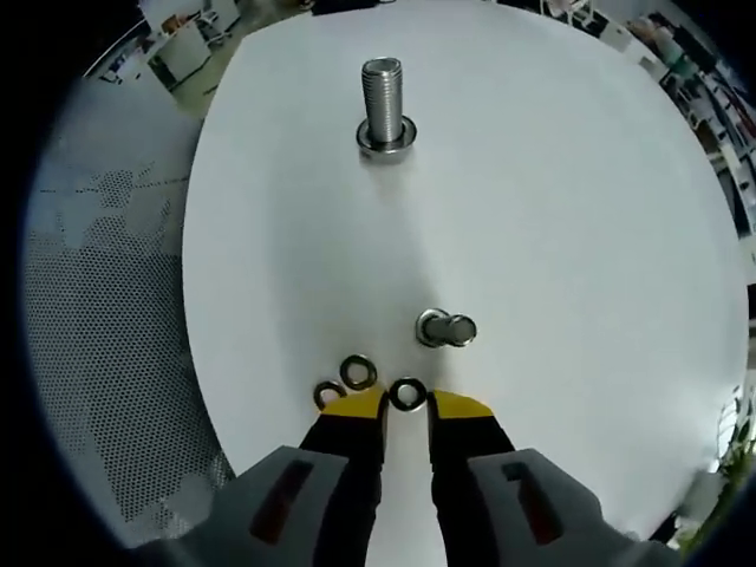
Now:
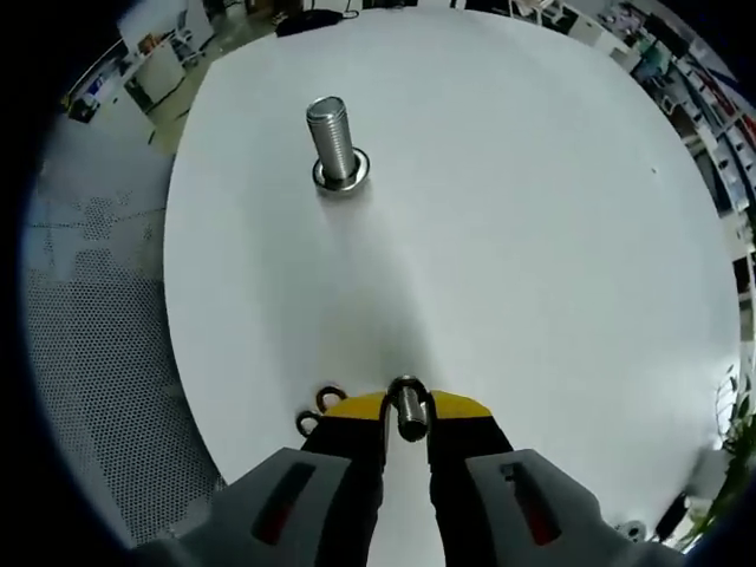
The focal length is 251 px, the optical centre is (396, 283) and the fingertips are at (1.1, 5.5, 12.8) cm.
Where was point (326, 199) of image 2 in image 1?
[368, 161]
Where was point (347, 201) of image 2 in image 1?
[389, 167]
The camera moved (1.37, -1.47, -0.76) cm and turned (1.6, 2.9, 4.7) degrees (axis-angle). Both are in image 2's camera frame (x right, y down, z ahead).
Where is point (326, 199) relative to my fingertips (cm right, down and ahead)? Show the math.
In image 1: (368, 161)
Lens distortion: too large to triangulate
Estimated depth ≈ 15.4 cm
Right of the camera ≈ -4.6 cm
Down from the camera ≈ -5.6 cm
Offset = (right, down, depth) − fingertips = (-4.6, -5.6, 15.4) − (1.1, 5.5, 12.8) = (-5.7, -11.1, 2.6) cm
If I closed now, would that point be between the fingertips? no
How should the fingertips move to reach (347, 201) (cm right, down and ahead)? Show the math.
In image 1: (389, 167)
Lens distortion: too large to triangulate
Estimated depth ≈ 15.5 cm
Right of the camera ≈ -3.2 cm
Down from the camera ≈ -5.3 cm
Offset = (right, down, depth) − fingertips = (-3.2, -5.3, 15.5) − (1.1, 5.5, 12.8) = (-4.3, -10.8, 2.7) cm
If I closed now, would that point be between the fingertips? no
